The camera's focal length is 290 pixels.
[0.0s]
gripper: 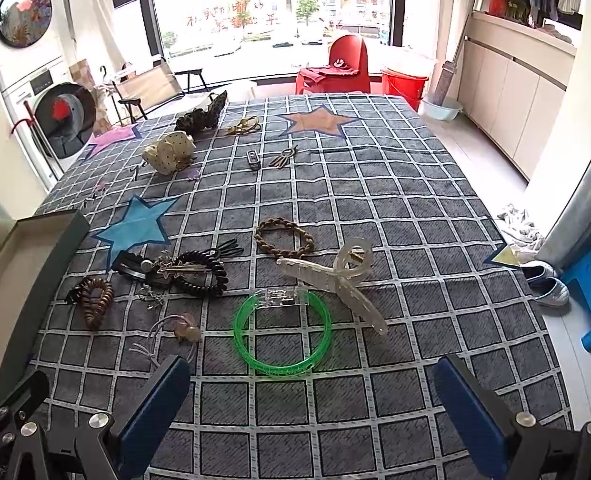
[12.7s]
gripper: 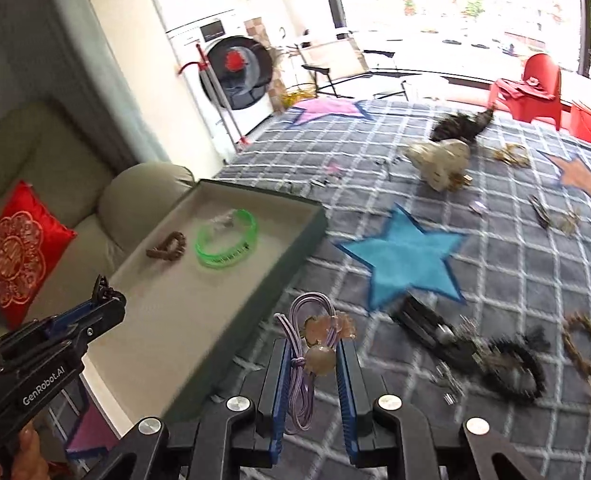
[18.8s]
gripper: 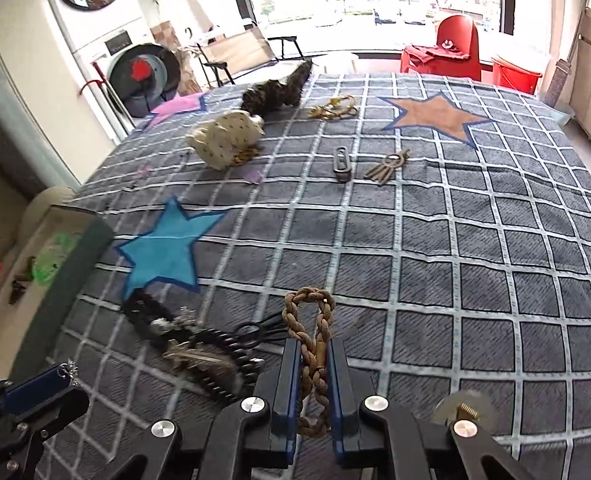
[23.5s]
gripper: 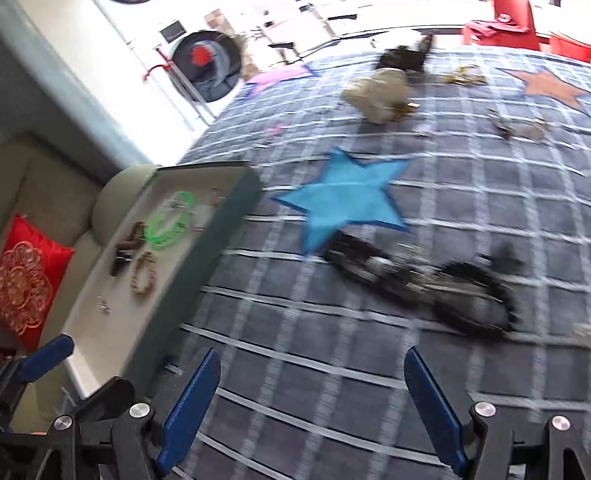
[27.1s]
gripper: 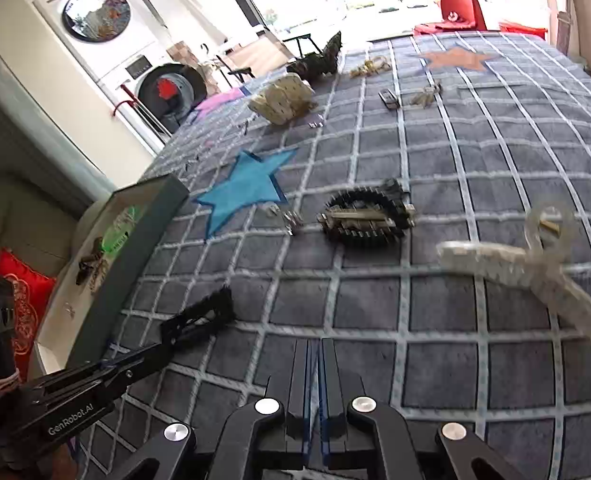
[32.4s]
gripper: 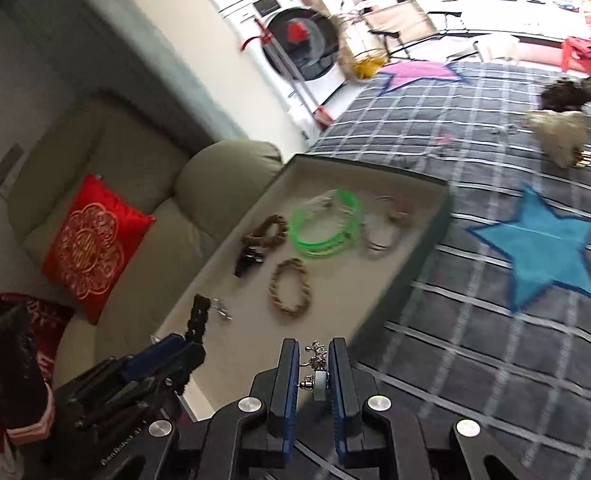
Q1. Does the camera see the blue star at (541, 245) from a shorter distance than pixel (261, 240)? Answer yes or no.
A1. Yes

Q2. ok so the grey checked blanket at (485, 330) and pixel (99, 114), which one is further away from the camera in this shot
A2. Pixel (99, 114), by depth.

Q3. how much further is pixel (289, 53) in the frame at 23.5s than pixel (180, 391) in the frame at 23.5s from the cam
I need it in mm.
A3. Around 1282 millimeters, I think.

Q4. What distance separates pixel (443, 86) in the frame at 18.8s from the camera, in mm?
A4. 368 millimeters, roughly.

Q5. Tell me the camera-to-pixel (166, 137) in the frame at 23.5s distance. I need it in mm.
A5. It's roughly 1145 millimeters from the lens.

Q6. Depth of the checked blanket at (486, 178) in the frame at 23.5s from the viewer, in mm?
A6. Looks like 202 millimeters.

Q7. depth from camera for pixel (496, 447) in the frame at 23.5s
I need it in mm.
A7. Pixel (496, 447) in the frame at 23.5s sits about 45 millimeters away.

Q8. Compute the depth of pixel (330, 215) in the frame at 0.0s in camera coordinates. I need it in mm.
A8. Depth: 315 millimeters.

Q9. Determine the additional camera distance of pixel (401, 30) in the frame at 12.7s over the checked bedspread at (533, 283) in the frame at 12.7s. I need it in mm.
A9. Around 1377 millimeters, I think.

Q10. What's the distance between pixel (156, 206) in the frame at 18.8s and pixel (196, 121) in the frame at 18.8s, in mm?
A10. That's roughly 212 millimeters.

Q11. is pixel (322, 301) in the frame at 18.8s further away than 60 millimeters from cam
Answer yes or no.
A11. Yes

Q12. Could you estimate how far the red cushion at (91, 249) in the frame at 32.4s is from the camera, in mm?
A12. About 794 millimeters from the camera.

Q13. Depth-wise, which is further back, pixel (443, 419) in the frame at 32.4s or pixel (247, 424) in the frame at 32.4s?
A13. That would be pixel (443, 419) in the frame at 32.4s.

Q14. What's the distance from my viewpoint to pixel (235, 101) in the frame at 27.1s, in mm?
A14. It's 530 millimeters away.

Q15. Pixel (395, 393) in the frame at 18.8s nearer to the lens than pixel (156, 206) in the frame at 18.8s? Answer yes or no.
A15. Yes

